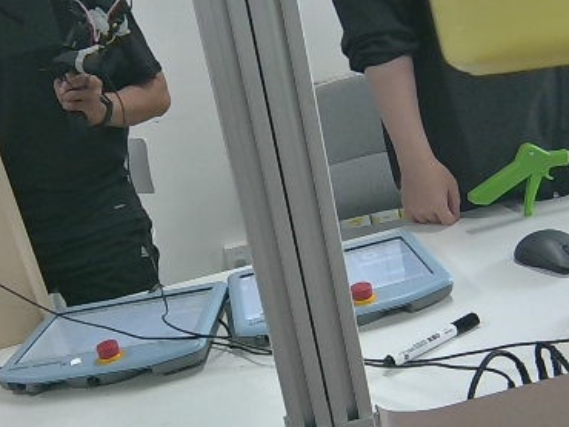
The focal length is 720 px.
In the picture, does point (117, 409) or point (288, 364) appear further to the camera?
point (117, 409)

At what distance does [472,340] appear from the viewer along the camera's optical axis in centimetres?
84.0

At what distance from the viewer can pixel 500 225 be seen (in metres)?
1.179

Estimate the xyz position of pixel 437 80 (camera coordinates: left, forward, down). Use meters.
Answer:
(-0.253, 1.214, -0.220)

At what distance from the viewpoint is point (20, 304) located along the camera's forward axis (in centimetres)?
110.5

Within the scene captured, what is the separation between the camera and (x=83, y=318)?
1.079m

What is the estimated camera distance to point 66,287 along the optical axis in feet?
4.680

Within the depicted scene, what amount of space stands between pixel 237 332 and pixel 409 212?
17.92 inches

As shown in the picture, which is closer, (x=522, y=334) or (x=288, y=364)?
(x=288, y=364)

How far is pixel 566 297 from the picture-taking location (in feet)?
2.952

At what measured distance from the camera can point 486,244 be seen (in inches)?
43.83

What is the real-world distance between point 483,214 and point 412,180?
136 millimetres

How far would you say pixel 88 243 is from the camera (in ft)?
4.656

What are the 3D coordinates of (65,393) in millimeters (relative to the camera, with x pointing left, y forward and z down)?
(288, 920, 238)

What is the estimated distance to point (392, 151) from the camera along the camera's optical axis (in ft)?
4.314

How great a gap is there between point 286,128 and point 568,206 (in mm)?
876

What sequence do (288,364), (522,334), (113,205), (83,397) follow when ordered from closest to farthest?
(288,364), (522,334), (83,397), (113,205)

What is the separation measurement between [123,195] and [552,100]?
824 millimetres

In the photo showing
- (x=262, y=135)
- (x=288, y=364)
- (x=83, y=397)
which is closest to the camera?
(x=262, y=135)

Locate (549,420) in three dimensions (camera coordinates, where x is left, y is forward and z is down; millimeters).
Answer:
(-191, 515, 149)

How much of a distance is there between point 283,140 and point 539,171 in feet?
2.664

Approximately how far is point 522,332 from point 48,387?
0.612m

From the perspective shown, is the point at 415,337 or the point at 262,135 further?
the point at 415,337
